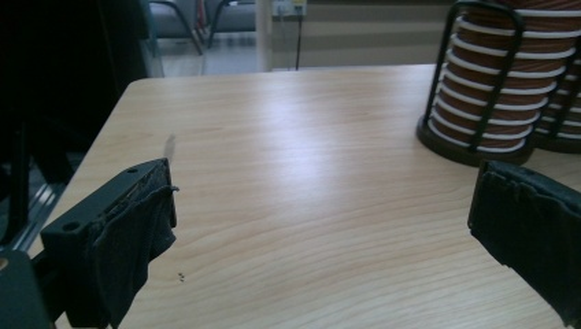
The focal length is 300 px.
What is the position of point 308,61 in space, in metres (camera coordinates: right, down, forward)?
(0.103, -0.576, 1.651)

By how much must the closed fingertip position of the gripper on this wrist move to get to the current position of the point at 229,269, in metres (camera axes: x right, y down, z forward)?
(-0.046, 0.055, 0.065)

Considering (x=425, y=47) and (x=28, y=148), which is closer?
(x=28, y=148)

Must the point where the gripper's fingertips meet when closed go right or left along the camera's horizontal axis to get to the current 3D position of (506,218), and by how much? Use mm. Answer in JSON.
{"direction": "right", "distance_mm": 49}

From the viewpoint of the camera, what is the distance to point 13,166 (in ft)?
3.403

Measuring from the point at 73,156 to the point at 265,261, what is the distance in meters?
1.496

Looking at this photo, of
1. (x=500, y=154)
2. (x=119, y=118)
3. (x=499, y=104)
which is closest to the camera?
(x=499, y=104)

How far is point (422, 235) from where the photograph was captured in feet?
0.668

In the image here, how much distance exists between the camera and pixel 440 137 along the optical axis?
0.291 m

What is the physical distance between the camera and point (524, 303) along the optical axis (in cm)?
16.3

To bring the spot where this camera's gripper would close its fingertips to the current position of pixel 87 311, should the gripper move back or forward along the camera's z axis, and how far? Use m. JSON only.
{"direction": "back", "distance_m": 0.054}

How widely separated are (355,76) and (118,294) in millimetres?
488

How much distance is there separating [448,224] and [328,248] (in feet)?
0.302

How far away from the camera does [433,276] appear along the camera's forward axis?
17.6cm

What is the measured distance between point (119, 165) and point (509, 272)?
307mm

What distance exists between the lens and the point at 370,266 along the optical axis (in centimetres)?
18.1

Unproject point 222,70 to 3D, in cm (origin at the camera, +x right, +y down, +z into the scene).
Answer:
(-61.3, -85.0, 268.5)

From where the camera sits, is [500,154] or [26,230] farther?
[26,230]

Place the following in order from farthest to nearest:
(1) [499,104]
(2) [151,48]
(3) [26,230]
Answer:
(2) [151,48] > (3) [26,230] > (1) [499,104]

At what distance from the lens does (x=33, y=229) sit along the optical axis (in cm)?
105.8

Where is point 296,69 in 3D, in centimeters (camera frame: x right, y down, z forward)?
(3.4, -52.9, 165.0)

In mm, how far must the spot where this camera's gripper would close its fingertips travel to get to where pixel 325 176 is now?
146

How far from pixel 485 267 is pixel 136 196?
200 mm

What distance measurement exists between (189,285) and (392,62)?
1855 millimetres

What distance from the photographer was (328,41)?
1616mm

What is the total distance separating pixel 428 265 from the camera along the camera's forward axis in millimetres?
183

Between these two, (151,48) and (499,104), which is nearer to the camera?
(499,104)
